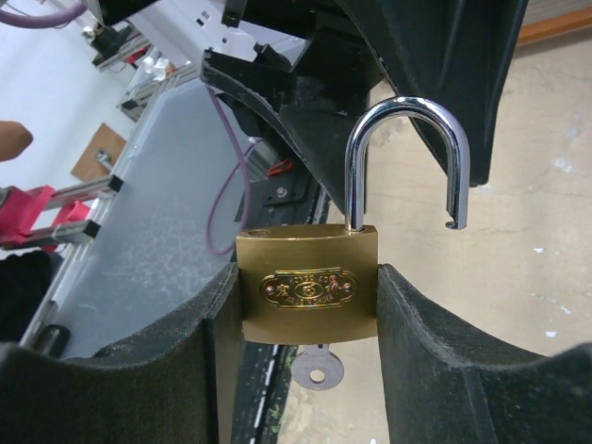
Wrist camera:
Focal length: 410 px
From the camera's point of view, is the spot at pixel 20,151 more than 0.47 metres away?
yes

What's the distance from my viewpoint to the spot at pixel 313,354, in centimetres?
14.9 centimetres

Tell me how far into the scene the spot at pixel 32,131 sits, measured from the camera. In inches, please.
98.7 inches

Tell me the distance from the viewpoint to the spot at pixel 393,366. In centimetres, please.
10.5 centimetres

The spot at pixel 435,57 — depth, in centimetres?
13.7 centimetres

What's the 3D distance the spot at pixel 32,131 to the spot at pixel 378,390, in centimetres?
279.4 centimetres

